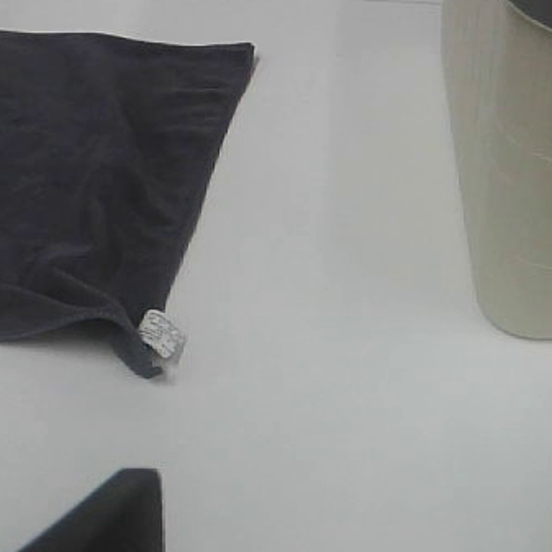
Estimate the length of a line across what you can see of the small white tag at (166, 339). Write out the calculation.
Real size ~ 2.8 cm
Opposite edges: (144, 317), (180, 353)
Size in the image = sqrt((180 - 144)**2 + (353 - 317)**2) = 51 px
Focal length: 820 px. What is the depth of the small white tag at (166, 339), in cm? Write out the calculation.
Depth = focal length * real size / size in the image = 820 * 2.8 / 51 = 45.0 cm
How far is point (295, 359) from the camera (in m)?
0.451
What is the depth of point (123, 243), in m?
0.500
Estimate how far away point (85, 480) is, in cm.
40.0
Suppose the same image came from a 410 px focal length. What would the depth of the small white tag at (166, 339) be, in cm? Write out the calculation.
Depth = focal length * real size / size in the image = 410 * 2.8 / 51 = 22.5 cm
